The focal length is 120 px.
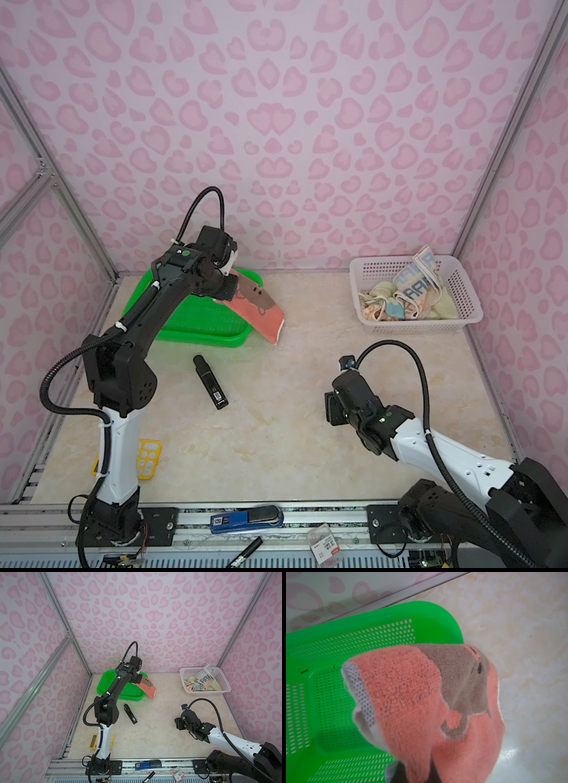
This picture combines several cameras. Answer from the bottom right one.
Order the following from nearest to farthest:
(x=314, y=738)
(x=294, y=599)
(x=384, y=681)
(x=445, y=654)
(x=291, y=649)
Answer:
(x=384, y=681)
(x=445, y=654)
(x=291, y=649)
(x=294, y=599)
(x=314, y=738)

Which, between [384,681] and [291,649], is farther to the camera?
[291,649]

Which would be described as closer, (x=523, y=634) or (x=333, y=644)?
(x=333, y=644)

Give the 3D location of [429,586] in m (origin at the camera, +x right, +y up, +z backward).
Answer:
(0.005, 0.201, -0.279)

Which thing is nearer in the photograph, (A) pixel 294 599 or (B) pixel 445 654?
(B) pixel 445 654

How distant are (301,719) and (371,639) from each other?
236 millimetres

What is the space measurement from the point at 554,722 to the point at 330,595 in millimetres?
522

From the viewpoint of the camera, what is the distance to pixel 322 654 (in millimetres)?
221

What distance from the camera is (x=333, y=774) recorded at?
0.689ft

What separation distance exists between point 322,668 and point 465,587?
1.224ft

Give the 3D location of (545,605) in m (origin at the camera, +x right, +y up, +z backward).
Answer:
(0.243, 0.140, -0.272)

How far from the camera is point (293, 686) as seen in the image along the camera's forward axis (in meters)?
0.230

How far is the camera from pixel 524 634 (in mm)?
270

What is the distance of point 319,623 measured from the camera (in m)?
0.284

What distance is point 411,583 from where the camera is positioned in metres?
0.286

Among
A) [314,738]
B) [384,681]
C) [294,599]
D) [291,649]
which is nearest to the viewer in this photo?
[384,681]

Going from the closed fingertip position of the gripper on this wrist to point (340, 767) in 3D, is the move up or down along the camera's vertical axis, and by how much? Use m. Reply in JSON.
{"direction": "down", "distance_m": 0.120}

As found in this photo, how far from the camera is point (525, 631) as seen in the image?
27.0 centimetres

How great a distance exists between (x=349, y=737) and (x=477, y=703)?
0.278m

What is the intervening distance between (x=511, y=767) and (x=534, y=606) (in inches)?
12.44

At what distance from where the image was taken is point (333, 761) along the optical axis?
23.7cm

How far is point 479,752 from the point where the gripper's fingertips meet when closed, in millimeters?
75

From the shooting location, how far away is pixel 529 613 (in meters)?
0.272

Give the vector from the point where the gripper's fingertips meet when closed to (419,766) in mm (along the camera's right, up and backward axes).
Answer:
(6, 7, 32)

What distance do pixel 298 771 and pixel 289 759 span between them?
2.8 cm

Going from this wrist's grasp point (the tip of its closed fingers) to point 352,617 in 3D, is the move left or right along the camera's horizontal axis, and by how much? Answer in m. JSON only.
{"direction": "left", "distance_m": 0.106}

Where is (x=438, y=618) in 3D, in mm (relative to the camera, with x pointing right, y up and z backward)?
(15, 81, -176)
